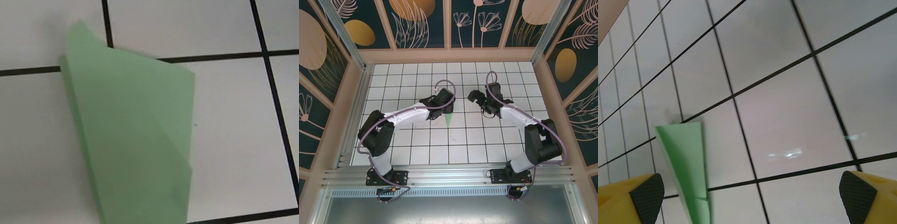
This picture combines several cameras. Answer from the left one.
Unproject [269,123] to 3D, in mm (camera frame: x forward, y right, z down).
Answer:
(215, 73, 8)

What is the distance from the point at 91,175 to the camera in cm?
18.4

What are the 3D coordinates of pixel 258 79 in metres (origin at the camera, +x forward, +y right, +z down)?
(0.223, 0.068, -0.020)

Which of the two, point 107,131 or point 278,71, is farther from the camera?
point 278,71

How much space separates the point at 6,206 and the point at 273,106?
0.170 m

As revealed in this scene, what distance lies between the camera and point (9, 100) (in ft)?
0.616

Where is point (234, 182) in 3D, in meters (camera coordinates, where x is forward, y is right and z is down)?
(0.199, 0.049, 0.042)

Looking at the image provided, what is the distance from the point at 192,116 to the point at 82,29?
8.6 cm

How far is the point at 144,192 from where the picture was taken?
0.614ft

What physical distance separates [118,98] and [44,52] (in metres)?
0.053

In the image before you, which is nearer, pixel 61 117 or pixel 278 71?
pixel 61 117

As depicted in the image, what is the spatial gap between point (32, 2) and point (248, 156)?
162 mm

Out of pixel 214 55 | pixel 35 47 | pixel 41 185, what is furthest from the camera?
pixel 214 55

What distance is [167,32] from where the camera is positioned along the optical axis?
0.221 meters

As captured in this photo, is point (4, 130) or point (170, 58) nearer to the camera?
point (4, 130)

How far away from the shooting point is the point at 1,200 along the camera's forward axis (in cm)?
17.0

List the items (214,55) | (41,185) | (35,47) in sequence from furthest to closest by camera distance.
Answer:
1. (214,55)
2. (35,47)
3. (41,185)

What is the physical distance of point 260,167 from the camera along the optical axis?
205 mm

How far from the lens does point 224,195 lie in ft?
0.642

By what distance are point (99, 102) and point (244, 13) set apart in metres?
0.116

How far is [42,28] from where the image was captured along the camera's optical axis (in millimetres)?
205

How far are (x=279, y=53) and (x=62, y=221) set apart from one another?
0.566ft

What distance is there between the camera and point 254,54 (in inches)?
8.99
